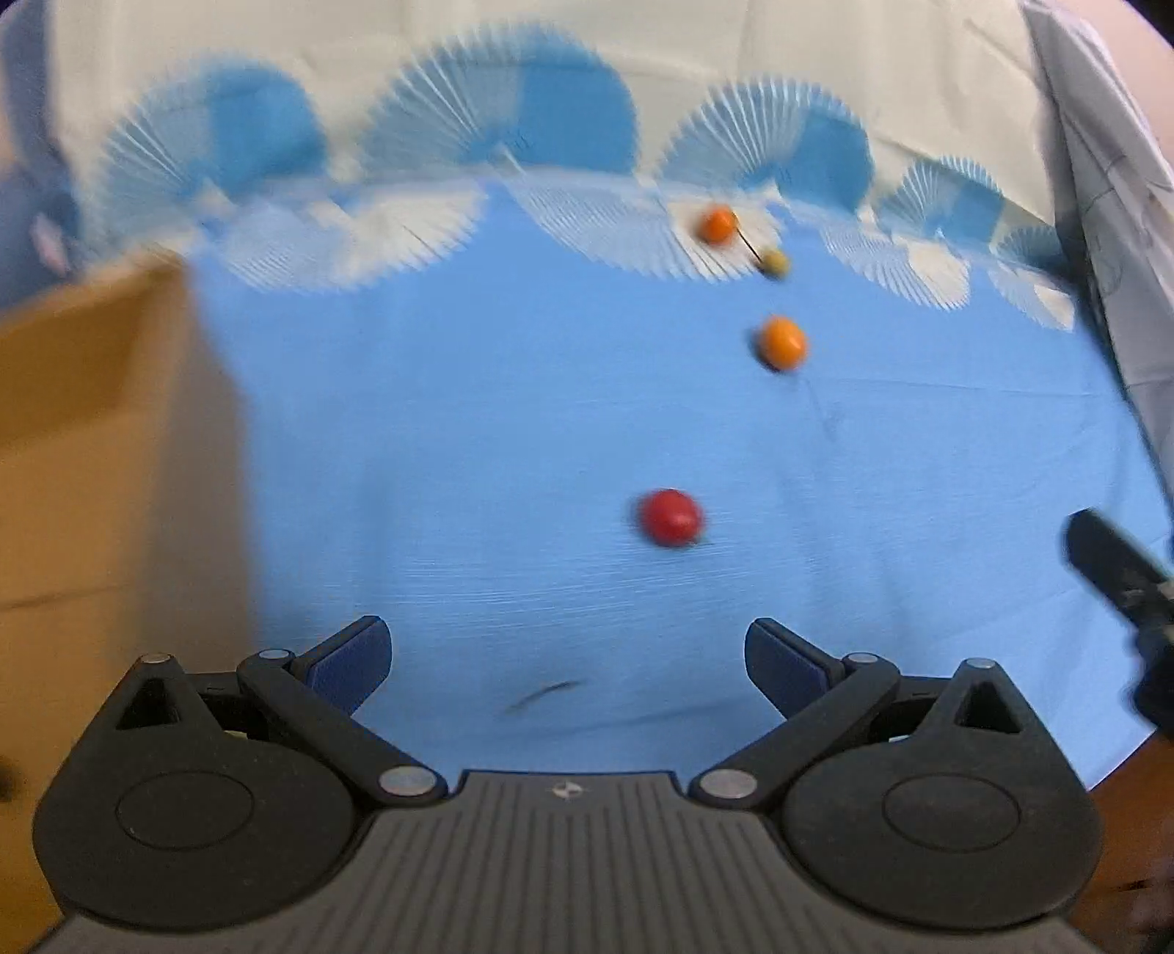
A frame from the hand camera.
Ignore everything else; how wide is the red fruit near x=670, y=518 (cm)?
About 3.4 centimeters, judging by the image.

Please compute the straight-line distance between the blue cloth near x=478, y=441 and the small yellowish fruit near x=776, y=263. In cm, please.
About 31.1 centimeters apart.

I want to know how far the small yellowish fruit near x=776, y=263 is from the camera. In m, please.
Depth: 0.426 meters.

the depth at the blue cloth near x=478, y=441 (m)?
Its depth is about 0.316 meters.

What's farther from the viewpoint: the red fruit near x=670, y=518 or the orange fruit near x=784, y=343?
I think the orange fruit.

